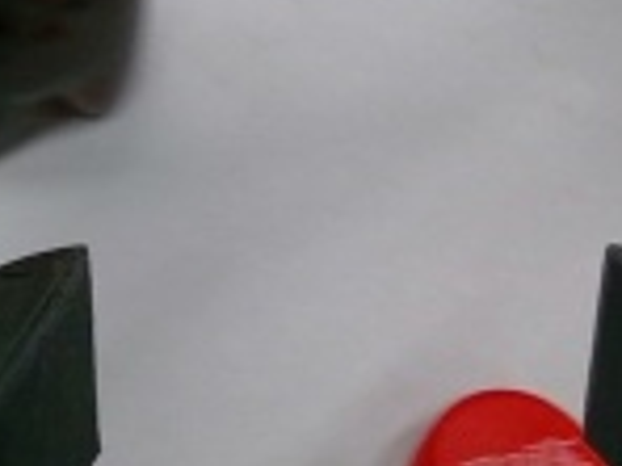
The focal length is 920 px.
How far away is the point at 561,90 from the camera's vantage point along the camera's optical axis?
0.20m

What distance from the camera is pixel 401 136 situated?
190 mm

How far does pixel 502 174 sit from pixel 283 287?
54 millimetres

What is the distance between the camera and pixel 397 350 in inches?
6.23

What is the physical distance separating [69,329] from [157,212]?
0.08 m

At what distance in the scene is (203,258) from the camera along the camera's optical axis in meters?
0.16

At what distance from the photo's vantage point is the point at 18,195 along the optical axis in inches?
6.57

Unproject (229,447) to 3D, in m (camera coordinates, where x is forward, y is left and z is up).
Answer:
(0.143, 0.013, -0.034)

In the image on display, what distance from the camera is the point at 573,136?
197 mm

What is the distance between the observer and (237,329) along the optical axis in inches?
6.15

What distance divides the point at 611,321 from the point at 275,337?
0.07m

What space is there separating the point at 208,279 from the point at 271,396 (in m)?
0.03

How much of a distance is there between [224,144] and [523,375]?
0.07m

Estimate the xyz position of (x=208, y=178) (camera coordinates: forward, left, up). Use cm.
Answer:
(17.6, 2.0, 1.0)

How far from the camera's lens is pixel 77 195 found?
169 mm

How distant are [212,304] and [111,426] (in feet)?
0.09

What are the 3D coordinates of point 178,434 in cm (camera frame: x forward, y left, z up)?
(14.3, 2.1, -3.2)

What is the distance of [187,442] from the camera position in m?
0.14
